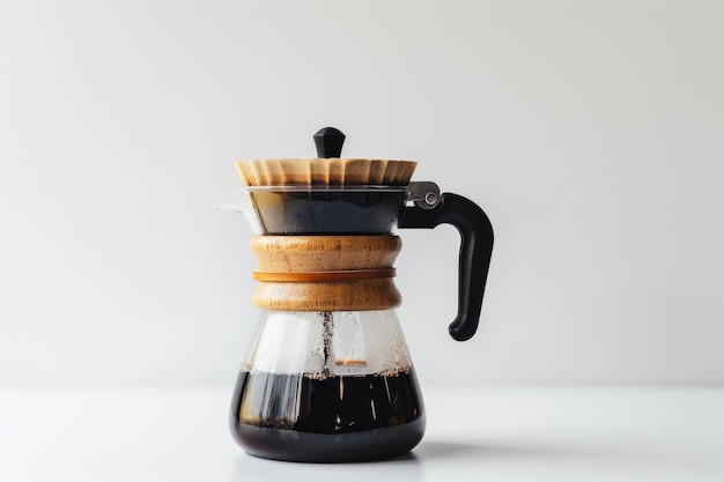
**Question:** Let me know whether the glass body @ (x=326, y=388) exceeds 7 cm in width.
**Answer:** Yes

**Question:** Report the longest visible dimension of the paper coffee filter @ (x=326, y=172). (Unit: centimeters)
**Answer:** The longest side of the paper coffee filter @ (x=326, y=172) is approximately 11.1 cm.

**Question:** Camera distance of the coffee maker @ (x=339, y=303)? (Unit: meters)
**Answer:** The camera sees the coffee maker @ (x=339, y=303) at a depth of 1.079 m.

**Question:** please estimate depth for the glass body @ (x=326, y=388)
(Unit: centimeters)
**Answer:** The glass body @ (x=326, y=388) has a depth from the camera of 105.5 cm.

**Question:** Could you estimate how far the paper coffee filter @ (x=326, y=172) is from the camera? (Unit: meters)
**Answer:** The estimated depth of the paper coffee filter @ (x=326, y=172) from the camera is 1.066 m.

